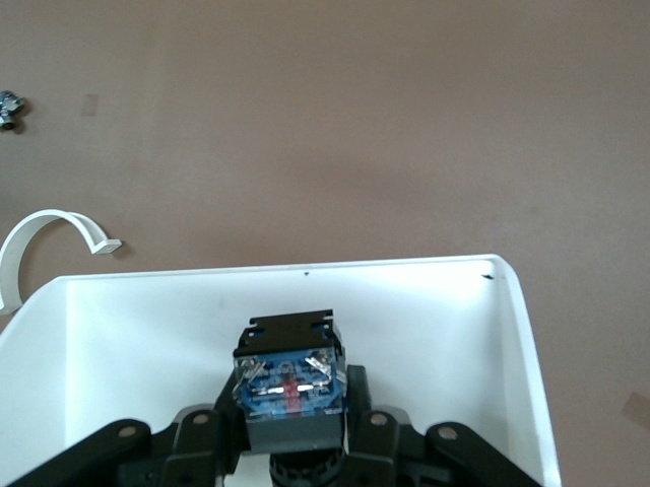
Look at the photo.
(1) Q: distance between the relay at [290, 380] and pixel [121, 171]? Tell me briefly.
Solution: 18.0 inches
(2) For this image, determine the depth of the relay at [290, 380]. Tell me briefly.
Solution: Approximately 5.2 inches.
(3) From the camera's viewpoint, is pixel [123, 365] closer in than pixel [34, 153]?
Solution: yep
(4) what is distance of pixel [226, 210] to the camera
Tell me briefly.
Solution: 17.8 inches, roughly.
